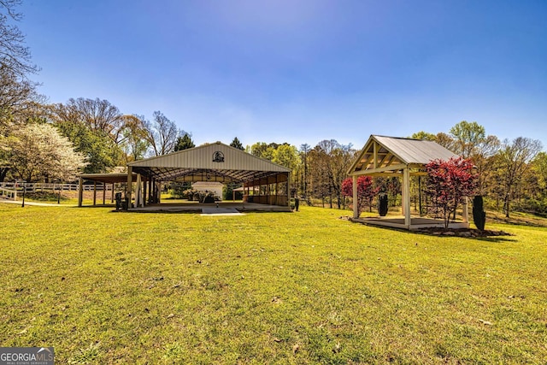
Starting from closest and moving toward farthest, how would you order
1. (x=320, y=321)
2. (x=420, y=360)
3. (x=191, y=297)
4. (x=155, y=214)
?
(x=420, y=360) < (x=320, y=321) < (x=191, y=297) < (x=155, y=214)

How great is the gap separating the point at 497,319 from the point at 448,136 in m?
30.3

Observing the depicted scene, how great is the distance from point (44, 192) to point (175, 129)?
66.8 feet

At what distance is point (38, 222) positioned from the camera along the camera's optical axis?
9078 mm

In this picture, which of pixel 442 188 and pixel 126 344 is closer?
pixel 126 344

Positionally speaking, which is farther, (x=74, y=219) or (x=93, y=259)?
(x=74, y=219)

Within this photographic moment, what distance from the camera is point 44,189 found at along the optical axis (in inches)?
1013

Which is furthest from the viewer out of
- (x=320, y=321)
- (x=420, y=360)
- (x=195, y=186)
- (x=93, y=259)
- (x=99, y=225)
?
(x=195, y=186)

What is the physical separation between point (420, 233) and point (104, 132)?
4631 cm

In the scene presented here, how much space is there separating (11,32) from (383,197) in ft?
62.2

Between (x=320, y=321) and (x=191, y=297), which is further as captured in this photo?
(x=191, y=297)

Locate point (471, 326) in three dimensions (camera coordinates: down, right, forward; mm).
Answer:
(1615, 2226, 2684)

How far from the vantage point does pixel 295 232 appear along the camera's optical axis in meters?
8.65

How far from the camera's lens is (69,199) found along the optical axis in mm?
25203

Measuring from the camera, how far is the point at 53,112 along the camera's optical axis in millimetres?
34312

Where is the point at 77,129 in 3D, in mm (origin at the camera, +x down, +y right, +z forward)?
(-7122, -26363, 32062)

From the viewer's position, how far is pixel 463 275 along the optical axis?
4.29m

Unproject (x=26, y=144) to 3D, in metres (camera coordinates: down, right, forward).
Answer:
(-3.86, -25.38, 24.47)

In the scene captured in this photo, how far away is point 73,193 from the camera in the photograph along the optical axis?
27.1 meters

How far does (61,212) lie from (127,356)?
15.0m

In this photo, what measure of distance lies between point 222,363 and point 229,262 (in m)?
2.80

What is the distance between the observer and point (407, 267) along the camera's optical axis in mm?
4730

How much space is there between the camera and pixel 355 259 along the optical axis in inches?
205
